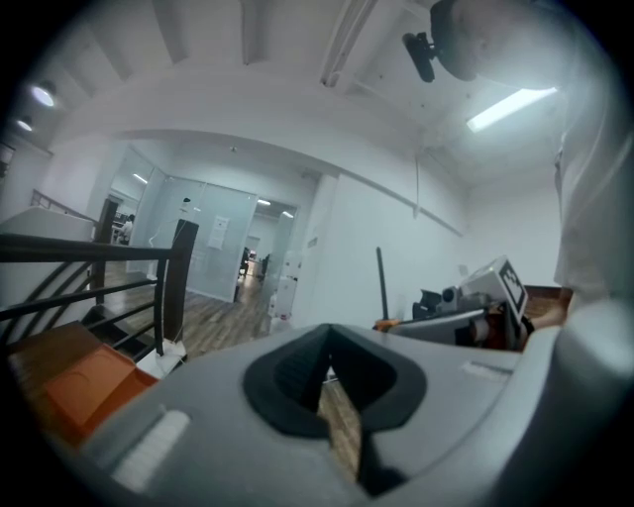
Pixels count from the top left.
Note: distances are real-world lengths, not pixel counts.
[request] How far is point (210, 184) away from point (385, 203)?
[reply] 3760 mm
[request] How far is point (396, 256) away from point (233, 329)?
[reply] 2475 mm
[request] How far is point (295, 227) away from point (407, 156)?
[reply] 2555 mm
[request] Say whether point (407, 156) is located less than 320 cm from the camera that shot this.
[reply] Yes
